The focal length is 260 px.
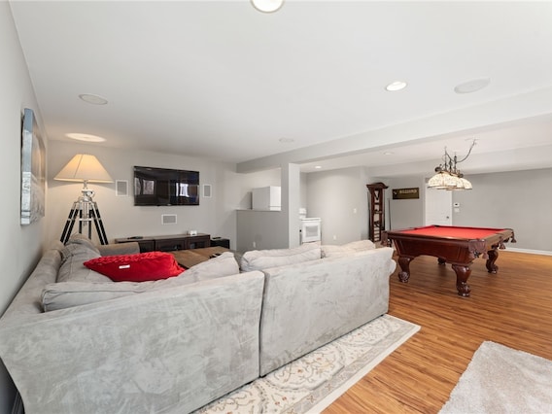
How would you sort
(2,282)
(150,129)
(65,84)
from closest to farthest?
(2,282) → (65,84) → (150,129)

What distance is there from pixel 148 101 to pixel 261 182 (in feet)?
13.7

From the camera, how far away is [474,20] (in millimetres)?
1496

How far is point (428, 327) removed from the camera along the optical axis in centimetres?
267

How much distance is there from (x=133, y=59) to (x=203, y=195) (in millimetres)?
3937

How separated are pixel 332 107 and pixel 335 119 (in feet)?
1.26

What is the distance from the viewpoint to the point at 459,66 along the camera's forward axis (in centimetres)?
197

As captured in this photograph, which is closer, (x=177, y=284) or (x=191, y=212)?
(x=177, y=284)

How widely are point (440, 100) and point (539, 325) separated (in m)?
2.47

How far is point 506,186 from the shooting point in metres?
6.88

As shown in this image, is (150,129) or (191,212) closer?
(150,129)

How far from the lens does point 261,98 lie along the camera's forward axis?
254cm

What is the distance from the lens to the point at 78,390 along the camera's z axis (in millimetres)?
1190

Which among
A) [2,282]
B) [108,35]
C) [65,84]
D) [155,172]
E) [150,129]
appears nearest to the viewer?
[2,282]

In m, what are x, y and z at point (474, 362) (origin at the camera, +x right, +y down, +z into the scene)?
(1.52, 1.20, 2.05)

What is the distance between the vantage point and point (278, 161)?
5.03 m

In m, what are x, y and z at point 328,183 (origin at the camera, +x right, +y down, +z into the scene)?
(1.49, -0.67, 7.50)

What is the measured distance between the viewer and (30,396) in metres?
1.09

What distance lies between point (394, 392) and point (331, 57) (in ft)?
7.55

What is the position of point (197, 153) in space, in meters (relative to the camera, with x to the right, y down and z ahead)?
(-1.50, -1.03, 4.99)

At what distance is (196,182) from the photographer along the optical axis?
5.48 meters

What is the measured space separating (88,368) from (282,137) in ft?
11.2
